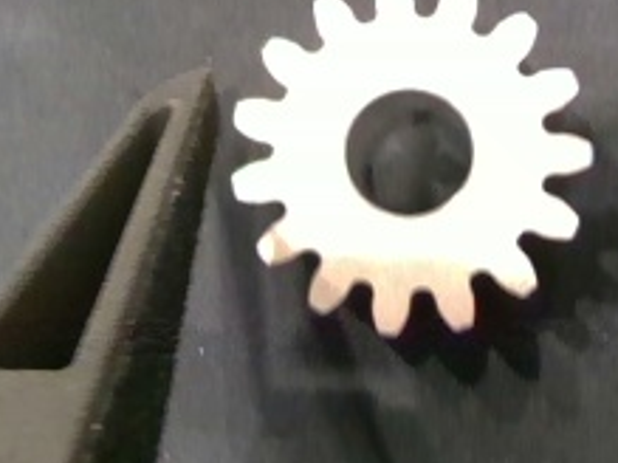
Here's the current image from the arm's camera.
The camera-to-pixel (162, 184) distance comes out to 9.9 centimetres.
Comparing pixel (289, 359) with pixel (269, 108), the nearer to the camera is pixel (269, 108).
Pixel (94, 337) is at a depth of 8.2 centimetres.
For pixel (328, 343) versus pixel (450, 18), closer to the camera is pixel (450, 18).
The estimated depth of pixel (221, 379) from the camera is 13.6 centimetres.
